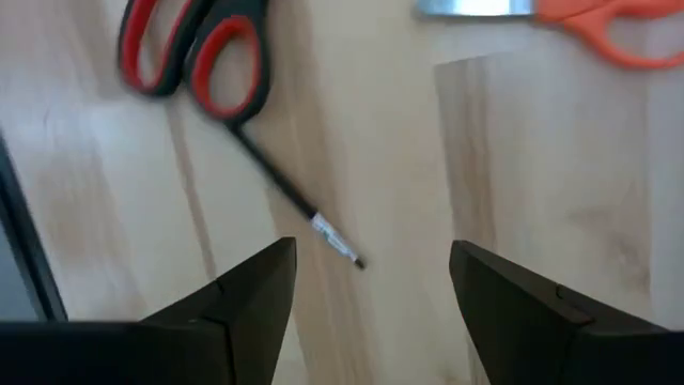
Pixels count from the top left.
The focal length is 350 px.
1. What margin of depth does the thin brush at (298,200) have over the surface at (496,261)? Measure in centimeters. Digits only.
8.7
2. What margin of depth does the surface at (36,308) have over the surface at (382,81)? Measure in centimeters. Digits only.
5.4
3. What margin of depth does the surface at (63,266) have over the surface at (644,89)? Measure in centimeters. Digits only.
5.9
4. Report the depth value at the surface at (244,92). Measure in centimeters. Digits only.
16.7
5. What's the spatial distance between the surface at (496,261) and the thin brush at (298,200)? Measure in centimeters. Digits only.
10.6
